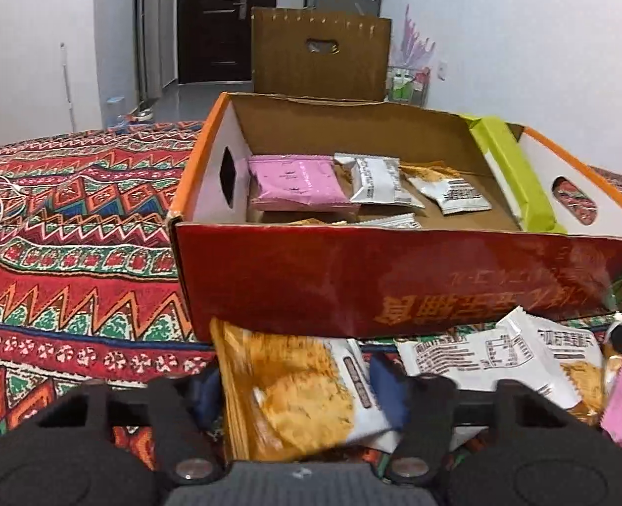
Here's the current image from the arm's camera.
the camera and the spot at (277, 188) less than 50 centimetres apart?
Yes
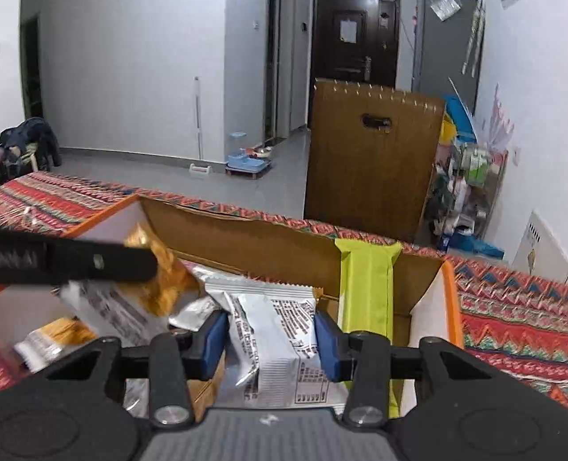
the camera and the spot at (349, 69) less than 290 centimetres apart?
No
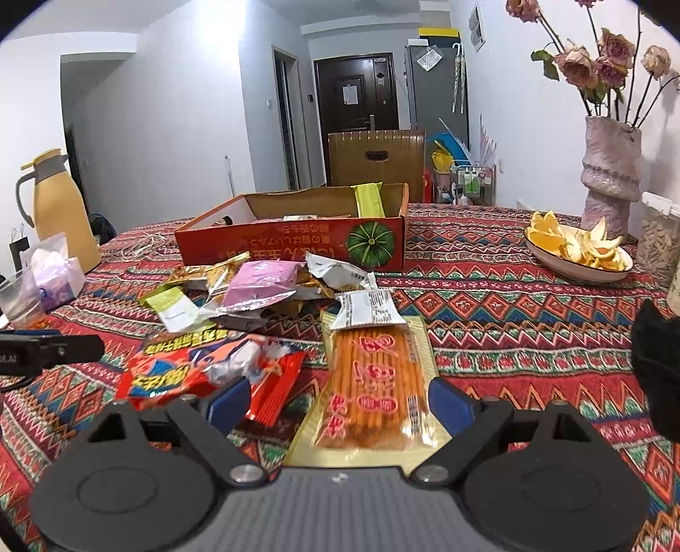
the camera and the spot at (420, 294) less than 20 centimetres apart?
No
